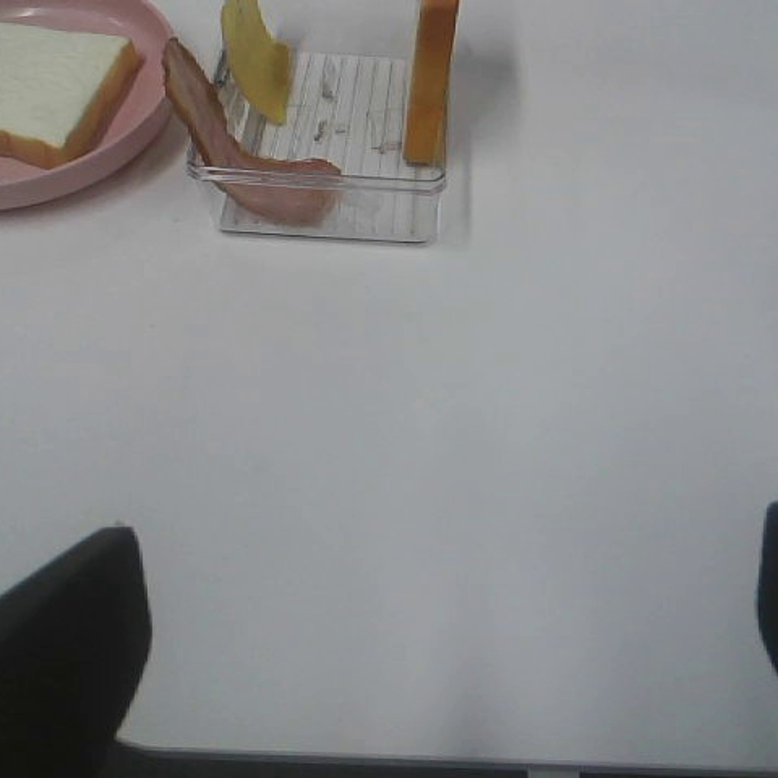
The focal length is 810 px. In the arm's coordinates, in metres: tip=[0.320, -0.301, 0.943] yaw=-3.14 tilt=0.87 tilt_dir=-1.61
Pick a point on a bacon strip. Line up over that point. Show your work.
Bacon strip: pixel (300, 206)
Where the gripper would land: (399, 716)
Error right in the image ≈ -0.058 m
Error up in the image ≈ 0.252 m
Image right, in the arm's axes = (cos(yaw), sin(yaw)) = (cos(-3.14), sin(-3.14)) = (-1.000, -0.002)
Image up, in the arm's axes = (-sin(yaw), cos(yaw)) = (0.002, -1.000)
Move = error right · image right + error up · image up = -0.058 · (-1.000, -0.002) + 0.252 · (0.002, -1.000) = (0.059, -0.252) m
Goal = tip + move = (0.320, -0.301) + (0.059, -0.252) = (0.379, -0.553) m
Distance to move = √(0.059² + (-0.252)²) = 0.259 m
Lined up before moving (within 0.02 m)? 0.259 ≥ 0.02, so no
